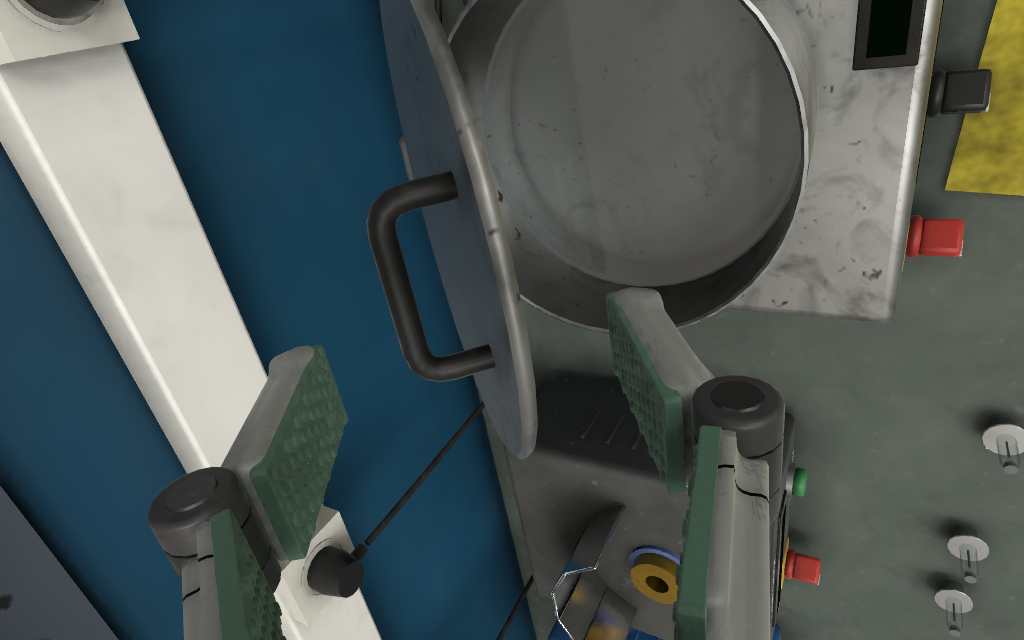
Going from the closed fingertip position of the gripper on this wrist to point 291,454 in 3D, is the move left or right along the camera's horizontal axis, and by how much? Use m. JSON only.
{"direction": "left", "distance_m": 0.036}

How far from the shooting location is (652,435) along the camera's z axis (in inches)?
5.06

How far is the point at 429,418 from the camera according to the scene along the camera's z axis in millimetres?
698

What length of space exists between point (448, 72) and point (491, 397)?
156 millimetres

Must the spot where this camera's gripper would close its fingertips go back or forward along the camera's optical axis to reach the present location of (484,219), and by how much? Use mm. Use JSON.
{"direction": "forward", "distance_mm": 19}

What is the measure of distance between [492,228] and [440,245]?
0.152 metres

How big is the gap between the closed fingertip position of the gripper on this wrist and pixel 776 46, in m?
0.203

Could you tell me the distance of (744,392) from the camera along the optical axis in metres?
0.111

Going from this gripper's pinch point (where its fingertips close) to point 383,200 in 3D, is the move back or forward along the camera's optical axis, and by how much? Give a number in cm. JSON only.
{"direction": "forward", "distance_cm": 4.6}

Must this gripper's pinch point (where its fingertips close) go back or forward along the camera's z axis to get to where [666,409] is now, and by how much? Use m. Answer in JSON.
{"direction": "back", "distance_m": 0.041}

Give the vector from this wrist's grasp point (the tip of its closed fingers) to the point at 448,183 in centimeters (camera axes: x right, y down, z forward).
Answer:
(-1.1, -6.0, 4.9)

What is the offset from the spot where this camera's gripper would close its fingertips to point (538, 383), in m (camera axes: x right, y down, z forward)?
(0.040, 0.058, 0.542)

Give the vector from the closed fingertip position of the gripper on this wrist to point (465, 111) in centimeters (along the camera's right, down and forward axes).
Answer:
(-0.3, -7.3, 1.7)

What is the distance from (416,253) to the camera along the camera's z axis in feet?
2.123

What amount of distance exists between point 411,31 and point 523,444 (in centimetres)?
15.1

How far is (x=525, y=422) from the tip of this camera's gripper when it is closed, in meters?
0.063

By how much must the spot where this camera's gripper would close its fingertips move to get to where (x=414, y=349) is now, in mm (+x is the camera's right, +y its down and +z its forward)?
(-26, -3, 71)

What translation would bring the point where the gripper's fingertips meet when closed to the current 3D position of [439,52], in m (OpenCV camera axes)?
(-0.011, -0.092, 0.021)

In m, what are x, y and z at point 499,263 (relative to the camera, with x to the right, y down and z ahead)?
(-0.004, -0.016, 0.178)

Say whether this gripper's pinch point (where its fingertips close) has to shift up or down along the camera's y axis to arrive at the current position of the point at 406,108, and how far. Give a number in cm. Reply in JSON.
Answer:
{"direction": "up", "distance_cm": 11.5}
